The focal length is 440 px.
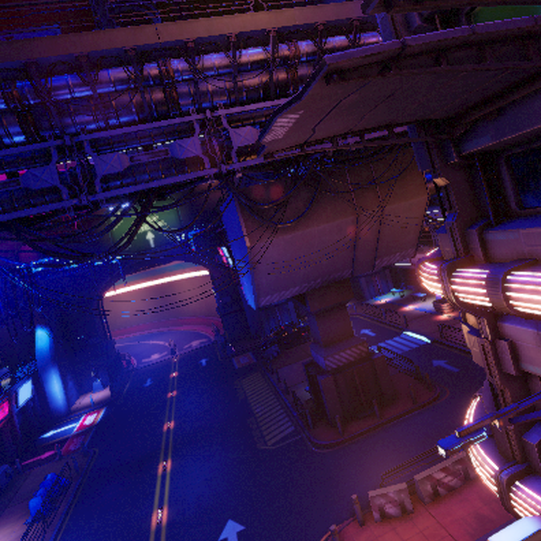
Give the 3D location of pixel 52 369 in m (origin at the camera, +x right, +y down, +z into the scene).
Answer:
(-19.33, 8.50, 43.68)

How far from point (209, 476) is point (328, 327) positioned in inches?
385

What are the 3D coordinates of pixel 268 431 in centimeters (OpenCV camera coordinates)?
(9, 932, 2772)

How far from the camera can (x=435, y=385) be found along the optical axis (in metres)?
25.7

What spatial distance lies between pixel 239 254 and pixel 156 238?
28.5 meters

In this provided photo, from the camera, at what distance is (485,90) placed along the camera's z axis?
653 cm

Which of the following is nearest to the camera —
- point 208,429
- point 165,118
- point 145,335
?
point 165,118

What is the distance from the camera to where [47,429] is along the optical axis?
42.5 meters

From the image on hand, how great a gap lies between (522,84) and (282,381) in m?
30.6

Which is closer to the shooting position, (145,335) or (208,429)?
(208,429)

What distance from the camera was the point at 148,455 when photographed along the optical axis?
30020mm

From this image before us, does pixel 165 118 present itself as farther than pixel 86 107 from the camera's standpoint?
Yes

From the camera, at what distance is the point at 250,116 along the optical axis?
57.4 ft

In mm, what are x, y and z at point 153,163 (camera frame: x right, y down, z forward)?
(-4398, -4222, 17015)

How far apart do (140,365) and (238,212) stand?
41.2m

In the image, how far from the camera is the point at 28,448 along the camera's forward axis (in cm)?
3897

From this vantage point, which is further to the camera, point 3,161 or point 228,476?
point 228,476

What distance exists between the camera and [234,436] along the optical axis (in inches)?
1124

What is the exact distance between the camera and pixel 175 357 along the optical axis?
55292 millimetres

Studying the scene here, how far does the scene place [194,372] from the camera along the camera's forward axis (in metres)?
45.9

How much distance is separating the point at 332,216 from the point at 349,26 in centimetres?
874

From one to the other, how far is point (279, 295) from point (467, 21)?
17.9 m

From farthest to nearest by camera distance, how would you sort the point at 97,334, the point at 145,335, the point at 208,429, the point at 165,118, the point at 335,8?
the point at 145,335 → the point at 97,334 → the point at 208,429 → the point at 165,118 → the point at 335,8
